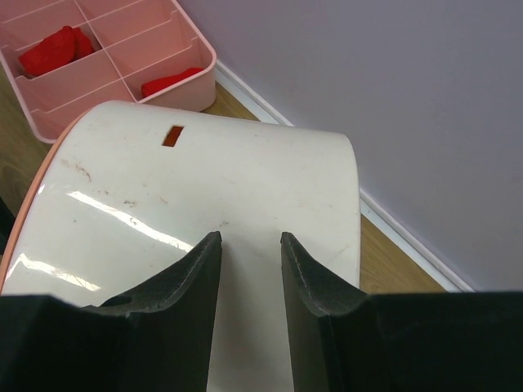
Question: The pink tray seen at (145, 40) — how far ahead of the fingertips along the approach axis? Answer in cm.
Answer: 38.3 cm

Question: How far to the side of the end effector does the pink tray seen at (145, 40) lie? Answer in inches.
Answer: 6.3 in left

